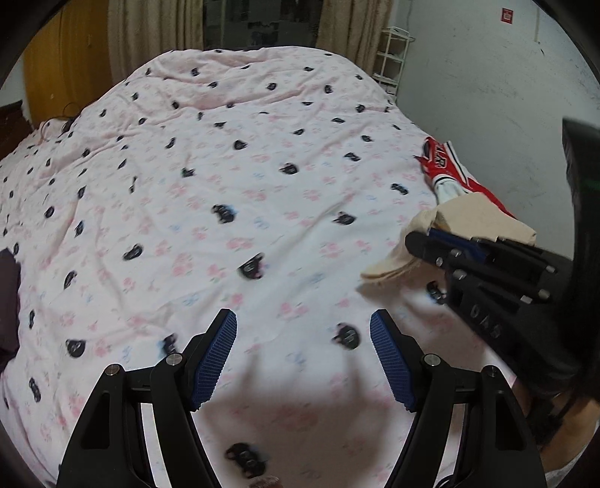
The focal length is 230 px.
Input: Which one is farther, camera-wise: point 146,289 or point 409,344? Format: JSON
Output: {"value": "point 146,289"}
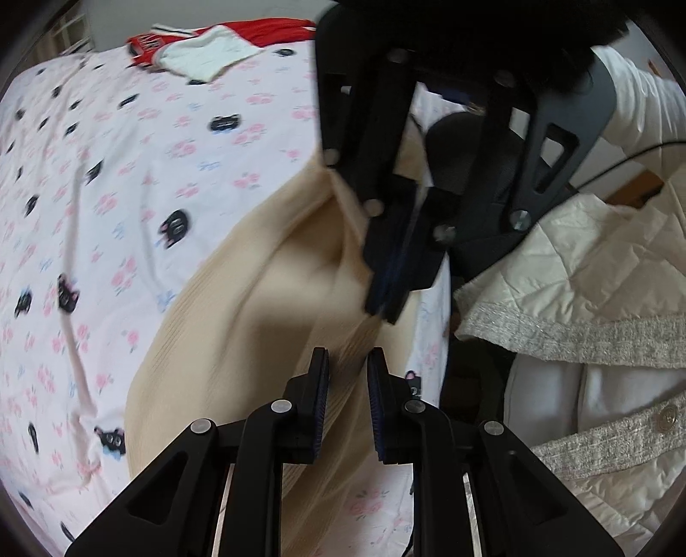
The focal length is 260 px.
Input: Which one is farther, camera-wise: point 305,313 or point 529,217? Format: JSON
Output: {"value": "point 305,313"}
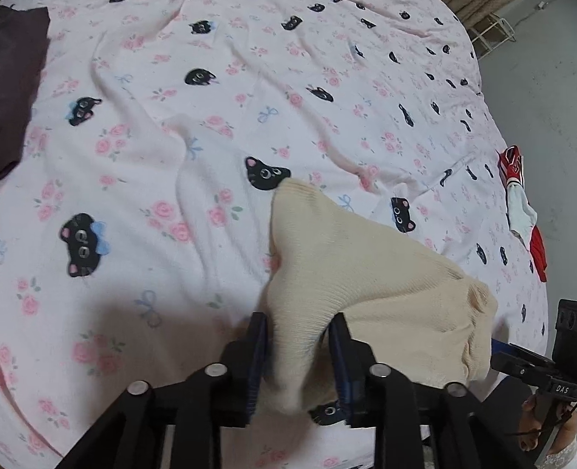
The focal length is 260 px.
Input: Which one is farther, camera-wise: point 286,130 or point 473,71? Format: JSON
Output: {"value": "point 473,71"}
